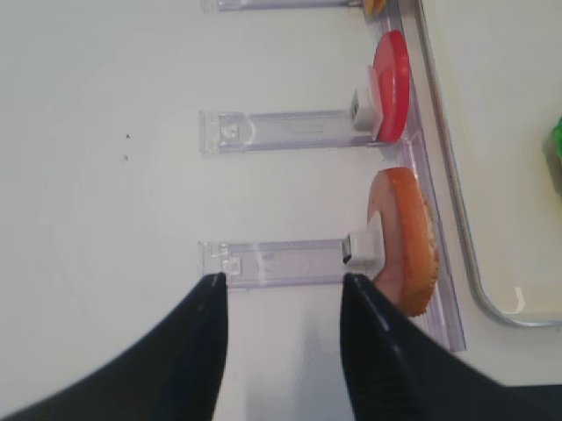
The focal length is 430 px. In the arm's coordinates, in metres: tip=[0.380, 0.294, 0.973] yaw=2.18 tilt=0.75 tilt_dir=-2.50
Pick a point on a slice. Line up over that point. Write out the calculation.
Slice: at (407, 280)
Where the gripper would land: (289, 331)
Error right in the image ≈ 0.064 m
Error up in the image ≈ 0.021 m
Image right, in the arm's axes = (cos(yaw), sin(yaw)) = (cos(2.18), sin(2.18)) = (-0.572, 0.820)
Image up, in the arm's axes = (-sin(yaw), cos(yaw)) = (-0.820, -0.572)
Move = error right · image right + error up · image up = 0.064 · (-0.572, 0.820) + 0.021 · (-0.820, -0.572) = (-0.054, 0.040) m
Goal = tip + move = (0.380, 0.294) + (-0.054, 0.040) = (0.326, 0.334) m
Length of the move = √((-0.054)² + 0.040²) = 0.067 m
Lined up to begin with (within 0.02 m)? 0.067 ≥ 0.02, so no
